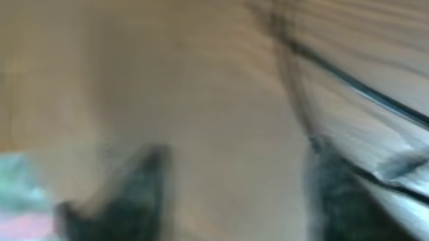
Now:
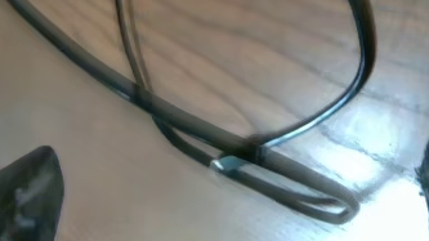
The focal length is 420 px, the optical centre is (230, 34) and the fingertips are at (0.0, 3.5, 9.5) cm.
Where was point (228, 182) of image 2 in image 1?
[382, 192]
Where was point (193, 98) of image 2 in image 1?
[349, 118]
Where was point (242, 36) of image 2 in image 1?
[398, 67]
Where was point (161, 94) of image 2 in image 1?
[317, 114]
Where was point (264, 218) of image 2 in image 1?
[421, 225]
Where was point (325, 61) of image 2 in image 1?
out of view
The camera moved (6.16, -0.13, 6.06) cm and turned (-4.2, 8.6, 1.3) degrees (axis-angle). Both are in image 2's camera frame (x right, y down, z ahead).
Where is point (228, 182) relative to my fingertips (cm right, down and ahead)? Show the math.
In image 1: (382, 192)
Lens distortion: small
Corrected for the turn = (382, 192) rotated by (4.2, -8.6, -1.3) degrees = (314, 149)
Shift in x = 314 - 228 = 86 px
Pixels from centre = 314 - 230 = 84 px
Depth = (focal length * move right - pixels from centre * move ahead) / shift = (420 * 6.16 - 84 * 6.06) / 86 = (2587.2 - 509.04) / 86 = 2078.16 / 86 = 24.2 cm
Right of the camera = (x - centre x) * depth / focal length = (228 - 230) * 24.2 / 420 = -0.1 cm
Down from the camera = (y - centre y) * depth / focal length = (182 - 34) * 24.2 / 420 = 8.5 cm
From the fingertips = (right, down, depth) - fingertips = (-0.1, 8.5, 24.2) - (0.0, 3.5, 9.5) = (-0.1, 5.0, 14.7) cm
Between the fingers? no
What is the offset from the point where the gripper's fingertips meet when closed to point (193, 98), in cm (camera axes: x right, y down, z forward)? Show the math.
In image 1: (349, 118)
Lens distortion: small
Corrected for the turn = (349, 118) rotated by (4.2, -8.6, -1.3) degrees = (284, 82)
Shift in x = 284 - 193 = 91 px
Pixels from centre = 284 - 230 = 54 px
Depth = (focal length * move right - pixels from centre * move ahead) / shift = (420 * 6.16 - 54 * 6.06) / 91 = (2587.2 - 327.24) / 91 = 2259.96 / 91 = 24.8 cm
Right of the camera = (x - centre x) * depth / focal length = (193 - 230) * 24.8 / 420 = -2.2 cm
Down from the camera = (y - centre y) * depth / focal length = (98 - 34) * 24.8 / 420 = 3.8 cm
From the fingertips = (right, down, depth) - fingertips = (-2.2, 3.8, 24.8) - (0.0, 3.5, 9.5) = (-2.2, 0.3, 15.3) cm
Between the fingers? no
